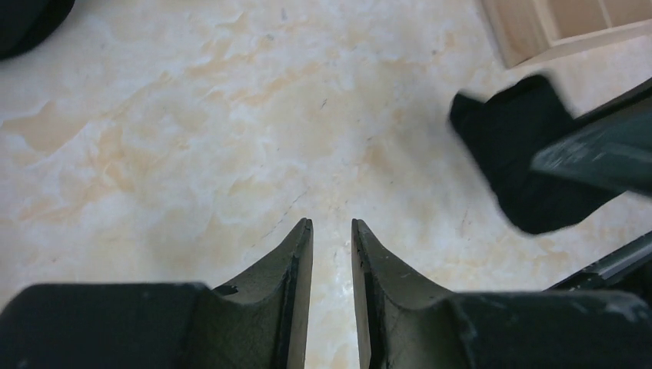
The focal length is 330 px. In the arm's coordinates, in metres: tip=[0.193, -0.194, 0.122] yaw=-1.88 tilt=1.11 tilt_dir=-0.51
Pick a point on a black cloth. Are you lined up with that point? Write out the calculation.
Black cloth: at (506, 127)
Spot straight below the gripper: (277, 237)
Error right in the picture ~ 0.122 m
Error up in the picture ~ 0.068 m
Picture right, in the arm's axes = (cos(yaw), sin(yaw)) = (cos(-1.88), sin(-1.88)) = (-0.304, -0.953)
Picture up, in the arm's axes = (-sin(yaw), cos(yaw)) = (0.953, -0.304)
Move = error right * picture right + error up * picture up = 0.122 * (-0.304, -0.953) + 0.068 * (0.953, -0.304) = (0.028, -0.137) m
Target = tip + move = (0.193, -0.194) + (0.028, -0.137) = (0.221, -0.331) m
Distance to move = sqrt(0.028**2 + (-0.137)**2) = 0.140 m
Lined up (within 0.02 m)? 0.140 >= 0.02, so no
